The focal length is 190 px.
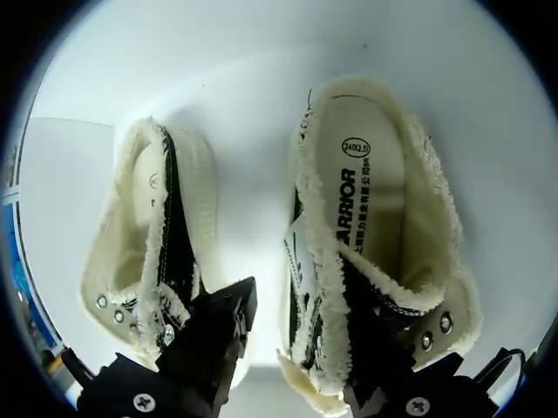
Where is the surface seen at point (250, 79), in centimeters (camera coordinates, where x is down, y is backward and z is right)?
(-10.6, -11.5, -2.6)

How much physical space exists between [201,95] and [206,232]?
11.2cm

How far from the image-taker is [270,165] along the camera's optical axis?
0.126 metres

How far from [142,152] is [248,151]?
3.48 inches

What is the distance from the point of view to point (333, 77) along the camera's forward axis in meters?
0.112

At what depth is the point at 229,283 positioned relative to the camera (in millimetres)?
144

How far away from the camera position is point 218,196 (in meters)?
0.132

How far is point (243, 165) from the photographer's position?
0.418ft

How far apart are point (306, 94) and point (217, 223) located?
0.391ft

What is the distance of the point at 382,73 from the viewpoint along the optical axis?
0.110 m

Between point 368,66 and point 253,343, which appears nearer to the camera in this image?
point 368,66

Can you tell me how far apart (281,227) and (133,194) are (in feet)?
0.424

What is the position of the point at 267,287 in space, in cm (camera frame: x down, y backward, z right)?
(5.9, -14.2, -1.4)

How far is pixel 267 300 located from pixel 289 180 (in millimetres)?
100

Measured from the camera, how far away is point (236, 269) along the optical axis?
0.141 metres

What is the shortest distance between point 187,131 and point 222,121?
32 mm

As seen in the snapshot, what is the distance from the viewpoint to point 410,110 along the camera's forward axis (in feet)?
0.376

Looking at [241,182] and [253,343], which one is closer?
[241,182]

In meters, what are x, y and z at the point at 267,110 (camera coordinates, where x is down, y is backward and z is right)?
(-0.077, -0.120, -0.012)

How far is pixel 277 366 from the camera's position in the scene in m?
0.161

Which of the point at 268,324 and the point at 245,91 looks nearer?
the point at 245,91
